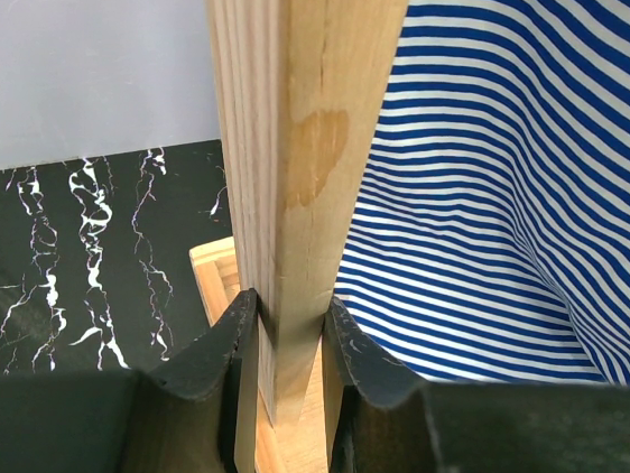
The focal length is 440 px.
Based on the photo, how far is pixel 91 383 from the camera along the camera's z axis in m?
0.03

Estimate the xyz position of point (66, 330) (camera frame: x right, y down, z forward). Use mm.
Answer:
(-191, 72, 325)

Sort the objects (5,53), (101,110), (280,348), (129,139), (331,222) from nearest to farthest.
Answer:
1. (331,222)
2. (280,348)
3. (5,53)
4. (101,110)
5. (129,139)

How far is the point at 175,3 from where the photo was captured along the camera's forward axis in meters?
0.33

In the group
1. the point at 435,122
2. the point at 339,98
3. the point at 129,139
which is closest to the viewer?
the point at 339,98

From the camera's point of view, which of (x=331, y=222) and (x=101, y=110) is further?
(x=101, y=110)

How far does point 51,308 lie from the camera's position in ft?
1.09

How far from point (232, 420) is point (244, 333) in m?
0.03

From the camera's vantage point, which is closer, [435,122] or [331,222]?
[331,222]

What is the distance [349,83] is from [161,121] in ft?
1.29

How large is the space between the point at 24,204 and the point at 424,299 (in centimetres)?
35.7

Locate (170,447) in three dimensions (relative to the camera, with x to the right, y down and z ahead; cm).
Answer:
(-1.7, 2.4, 4.9)

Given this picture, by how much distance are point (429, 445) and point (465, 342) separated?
0.24 m

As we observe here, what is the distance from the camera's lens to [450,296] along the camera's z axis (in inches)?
10.54

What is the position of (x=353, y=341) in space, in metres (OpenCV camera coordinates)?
(0.009, 0.024, 0.101)

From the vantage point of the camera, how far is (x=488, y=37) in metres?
0.18

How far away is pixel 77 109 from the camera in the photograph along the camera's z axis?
0.38 meters

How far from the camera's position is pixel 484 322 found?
0.860ft

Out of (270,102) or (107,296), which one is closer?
(270,102)

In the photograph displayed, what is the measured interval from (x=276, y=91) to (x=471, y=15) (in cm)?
14.9

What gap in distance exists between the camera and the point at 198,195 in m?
0.41

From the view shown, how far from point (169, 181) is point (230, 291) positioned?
0.16 m

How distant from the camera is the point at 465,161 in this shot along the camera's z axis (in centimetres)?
21.8
